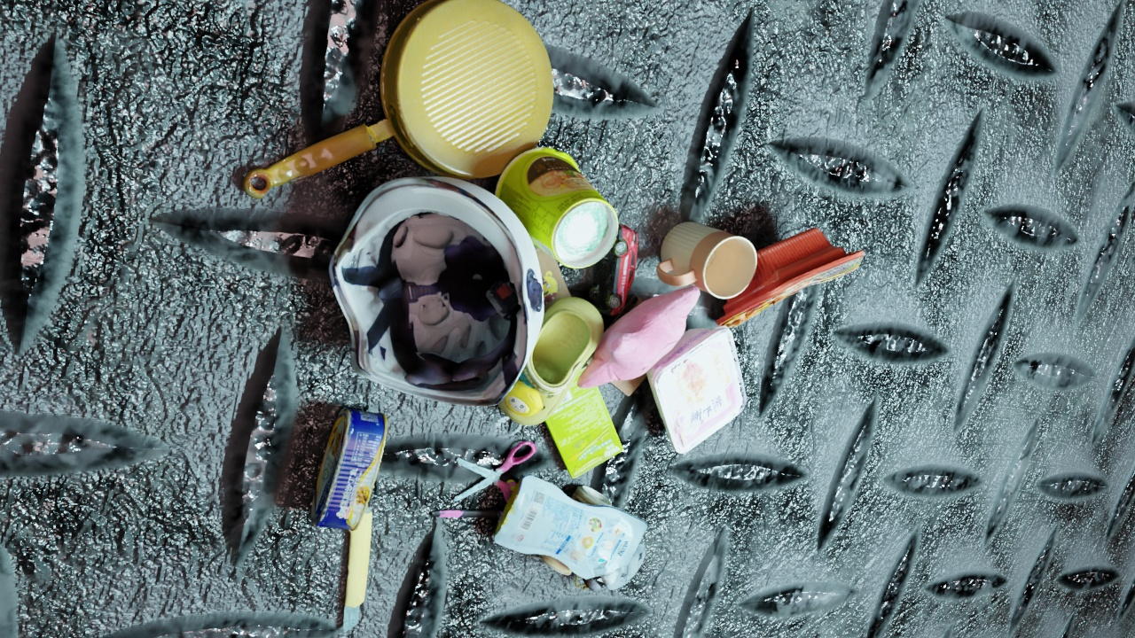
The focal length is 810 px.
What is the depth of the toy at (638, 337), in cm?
104.8
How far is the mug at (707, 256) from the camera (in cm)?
107.3
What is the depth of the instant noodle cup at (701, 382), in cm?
115.5
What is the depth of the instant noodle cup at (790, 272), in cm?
112.9
